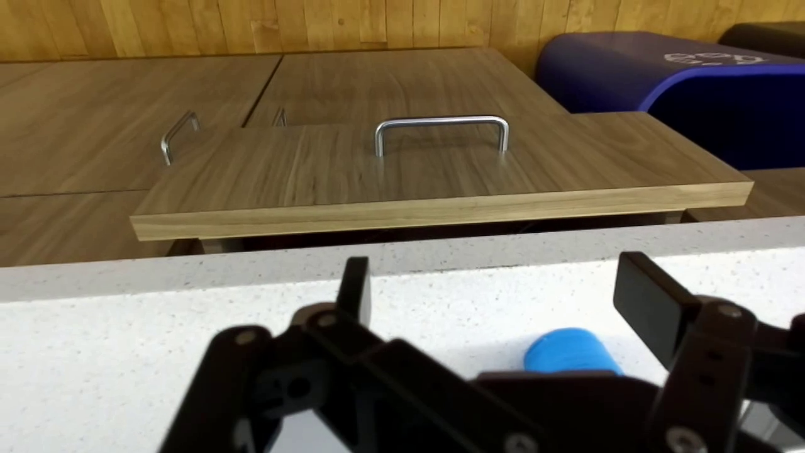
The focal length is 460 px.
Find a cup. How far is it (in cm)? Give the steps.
Location: (568, 353)
Edge pixels: (526, 350), (608, 351)
Size in pixels = √((608 - 526)² + (351 - 350)²) = 82 px
Physical size ≈ 5.7 cm
Distance from the camera = focal length · physical size / size in pixels = 460 · 5.7 / 82 = 32.0 cm
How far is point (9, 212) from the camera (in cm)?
40.9
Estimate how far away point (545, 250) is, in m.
0.295
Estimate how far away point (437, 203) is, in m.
0.315
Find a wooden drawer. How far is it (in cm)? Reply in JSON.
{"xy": [440, 169], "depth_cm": 35.2}
